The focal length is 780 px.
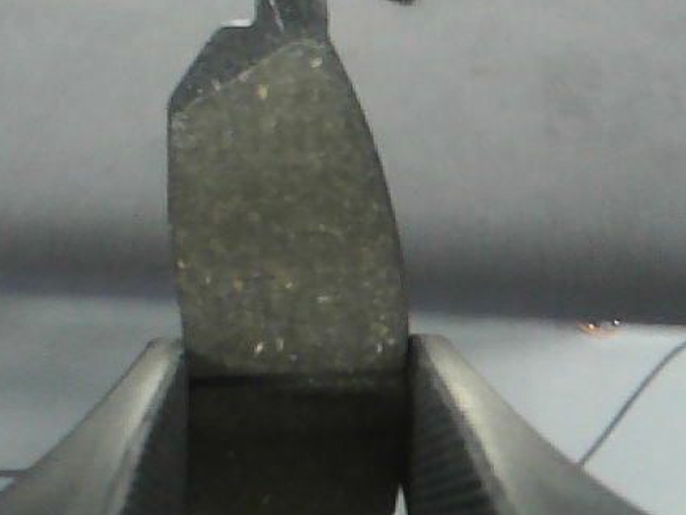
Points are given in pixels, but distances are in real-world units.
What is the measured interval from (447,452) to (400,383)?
2.0cm

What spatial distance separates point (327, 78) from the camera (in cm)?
11.9

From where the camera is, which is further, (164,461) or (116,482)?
(164,461)

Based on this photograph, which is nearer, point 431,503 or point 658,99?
point 431,503

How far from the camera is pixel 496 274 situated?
49.0cm

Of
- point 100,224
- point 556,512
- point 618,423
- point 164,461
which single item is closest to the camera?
point 556,512

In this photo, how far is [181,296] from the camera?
0.116 m

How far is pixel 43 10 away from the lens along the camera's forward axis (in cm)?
68.0

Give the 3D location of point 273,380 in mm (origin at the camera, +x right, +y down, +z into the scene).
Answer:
(-10, 18, 118)

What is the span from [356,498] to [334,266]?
0.120 ft

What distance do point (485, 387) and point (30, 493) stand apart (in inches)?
2.24

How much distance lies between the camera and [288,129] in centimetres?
11.8

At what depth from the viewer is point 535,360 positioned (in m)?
1.418

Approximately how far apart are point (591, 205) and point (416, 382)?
1.321 feet

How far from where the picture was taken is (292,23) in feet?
0.394

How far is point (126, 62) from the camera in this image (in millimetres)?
615

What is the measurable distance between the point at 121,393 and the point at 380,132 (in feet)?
1.482

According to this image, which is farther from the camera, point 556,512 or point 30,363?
point 30,363

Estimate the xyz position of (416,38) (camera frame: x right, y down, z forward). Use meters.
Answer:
(0.059, -0.174, 0.619)

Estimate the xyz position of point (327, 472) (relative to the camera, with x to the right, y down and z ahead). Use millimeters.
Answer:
(-2, 33, 123)

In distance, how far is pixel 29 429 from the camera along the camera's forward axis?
1.346 m

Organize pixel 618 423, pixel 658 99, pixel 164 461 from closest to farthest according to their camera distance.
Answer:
pixel 164 461, pixel 658 99, pixel 618 423

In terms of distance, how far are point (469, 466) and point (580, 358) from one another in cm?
139.3
